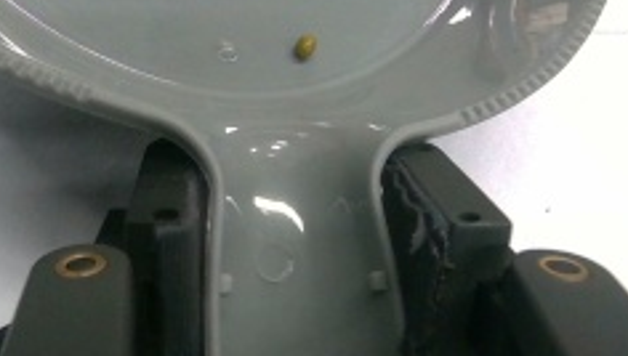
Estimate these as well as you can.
What distance is point [158, 163] from the camera at?
a: 194 millimetres b: 91 millimetres
=> b
Need depth of point [166, 304] from the camera.
a: 18 millimetres b: 75 millimetres c: 36 millimetres
=> b
what depth is point [395, 272] at
a: 90 millimetres b: 137 millimetres c: 60 millimetres
=> a
how about point [54, 240], is it farther than 46 millimetres from the camera
a: No b: Yes
=> b
Tell me: point [605, 123] or point [3, 264], which is nearer the camera?
a: point [3, 264] b: point [605, 123]
=> a
Give me the range from the camera to point [174, 261].
a: 41 millimetres b: 135 millimetres c: 74 millimetres
=> c
Find the real distance, not the image one, between point [166, 304] and point [54, 240].
a: 93 millimetres b: 47 millimetres
=> b
